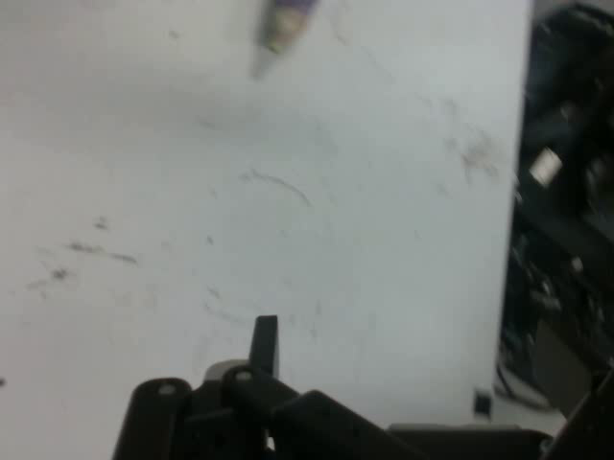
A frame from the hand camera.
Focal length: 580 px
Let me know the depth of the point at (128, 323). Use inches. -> Somewhere near 16.5 in.
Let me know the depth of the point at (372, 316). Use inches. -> Somewhere near 17.3 in.
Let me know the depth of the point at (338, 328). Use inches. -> Somewhere near 17.1 in.
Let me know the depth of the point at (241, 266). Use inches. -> Somewhere near 16.9 in.
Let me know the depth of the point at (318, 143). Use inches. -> Somewhere near 17.4 in.
